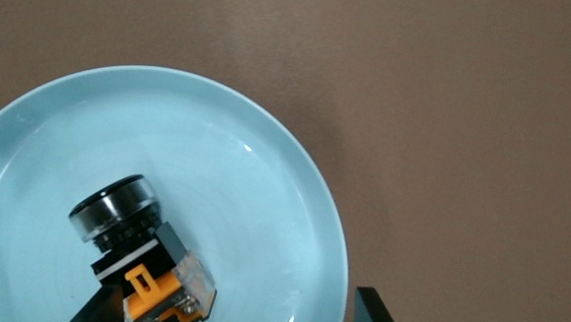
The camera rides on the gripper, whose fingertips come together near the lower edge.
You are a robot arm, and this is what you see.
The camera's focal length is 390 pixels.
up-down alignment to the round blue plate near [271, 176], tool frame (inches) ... 2.1 up
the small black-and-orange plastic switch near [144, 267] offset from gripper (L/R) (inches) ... 1.5 to the left
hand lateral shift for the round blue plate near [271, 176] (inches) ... 0.5 to the right
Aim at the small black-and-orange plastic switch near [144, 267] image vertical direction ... up
